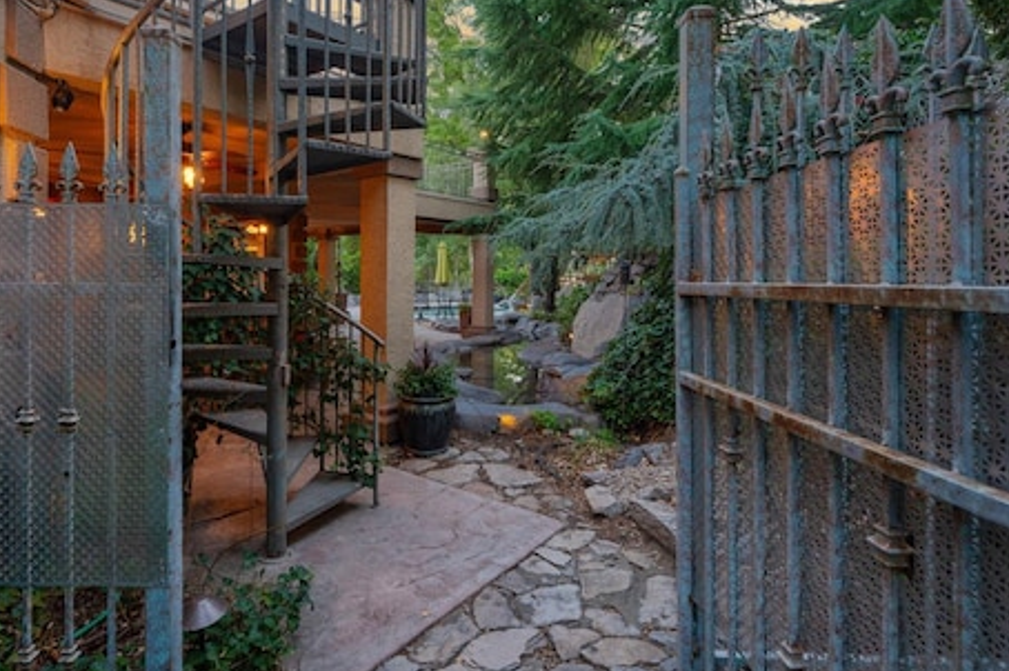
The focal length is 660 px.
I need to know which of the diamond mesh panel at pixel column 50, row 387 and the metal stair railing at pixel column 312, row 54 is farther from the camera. the metal stair railing
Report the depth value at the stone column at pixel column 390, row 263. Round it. 16 ft
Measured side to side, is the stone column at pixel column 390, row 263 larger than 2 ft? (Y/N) N
